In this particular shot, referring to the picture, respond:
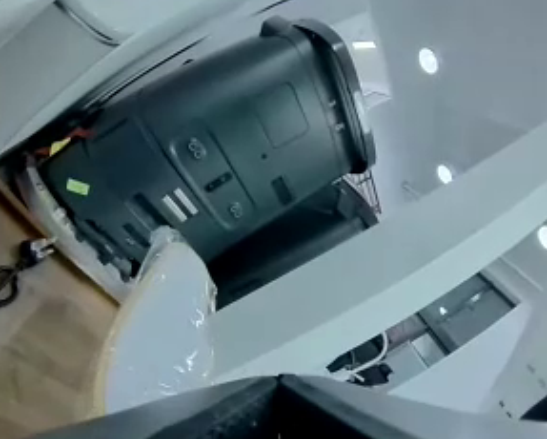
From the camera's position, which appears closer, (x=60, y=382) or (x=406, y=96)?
(x=60, y=382)

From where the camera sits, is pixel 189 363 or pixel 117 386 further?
pixel 189 363

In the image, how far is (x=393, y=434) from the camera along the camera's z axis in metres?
0.060

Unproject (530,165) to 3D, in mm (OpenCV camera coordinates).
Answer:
(925, -214, 826)

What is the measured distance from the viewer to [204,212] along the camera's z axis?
87.7 cm

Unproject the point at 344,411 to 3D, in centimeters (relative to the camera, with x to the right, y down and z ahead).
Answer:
(2.1, 5.6, 7.2)

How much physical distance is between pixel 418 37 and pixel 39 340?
180.34 inches

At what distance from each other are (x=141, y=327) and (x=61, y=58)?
20.5 centimetres

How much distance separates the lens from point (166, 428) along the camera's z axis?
0.212ft

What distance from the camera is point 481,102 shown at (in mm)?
3359

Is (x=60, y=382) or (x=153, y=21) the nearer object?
(x=60, y=382)

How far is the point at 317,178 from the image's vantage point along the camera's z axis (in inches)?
37.34

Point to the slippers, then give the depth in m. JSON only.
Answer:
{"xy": [159, 325], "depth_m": 0.237}

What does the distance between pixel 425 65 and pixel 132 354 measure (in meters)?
4.689

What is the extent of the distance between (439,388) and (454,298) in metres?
1.924

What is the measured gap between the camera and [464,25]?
286.1 cm

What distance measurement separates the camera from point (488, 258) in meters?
0.826

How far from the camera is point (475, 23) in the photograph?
8.878 ft
